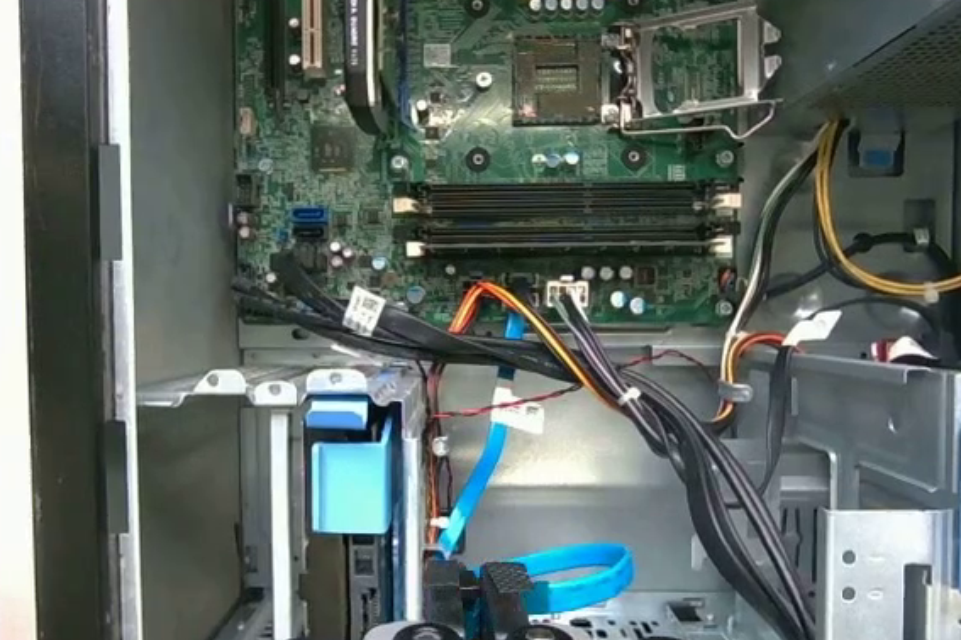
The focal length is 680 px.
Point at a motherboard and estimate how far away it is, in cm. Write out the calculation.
Pixel: (441, 93)
Opposite edges: (236, 122), (727, 122)
Apparent span = 727 - 236 = 491 px
Physical span ≈ 23.4 cm
Distance from the camera = focal length * physical span / apparent span = 680 * 23.4 / 491 = 32.4 cm
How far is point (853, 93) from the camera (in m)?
0.27
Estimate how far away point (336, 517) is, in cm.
19.4
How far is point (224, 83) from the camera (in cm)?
32.0
